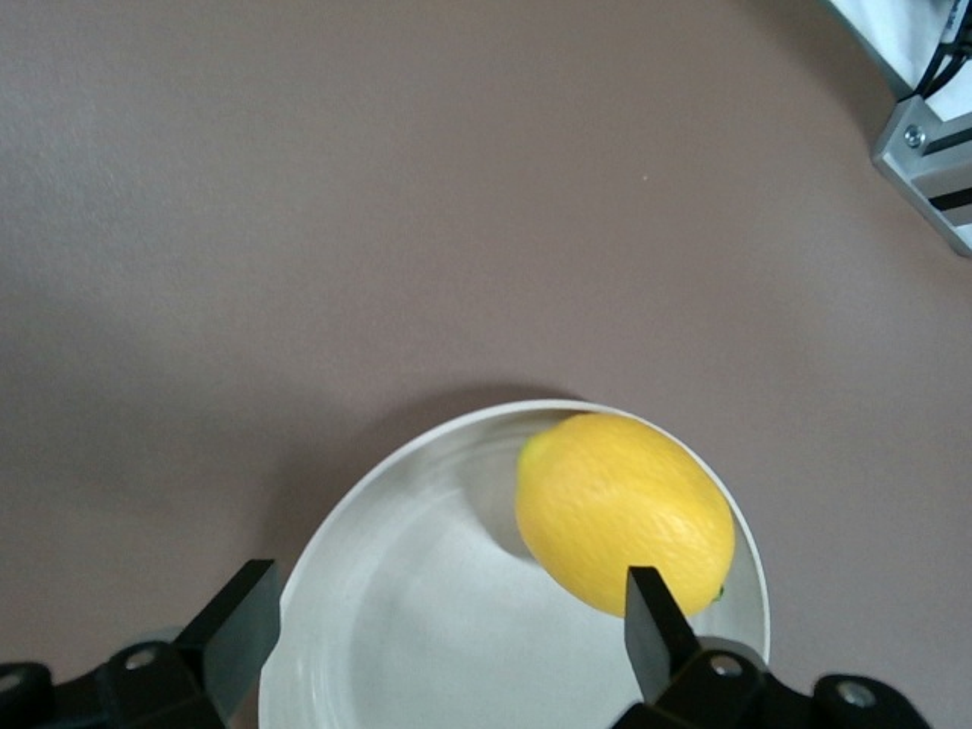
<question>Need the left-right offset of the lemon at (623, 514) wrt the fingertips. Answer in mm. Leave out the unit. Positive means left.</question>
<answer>-51</answer>
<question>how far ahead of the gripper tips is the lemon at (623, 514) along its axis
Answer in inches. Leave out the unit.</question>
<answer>0.7</answer>
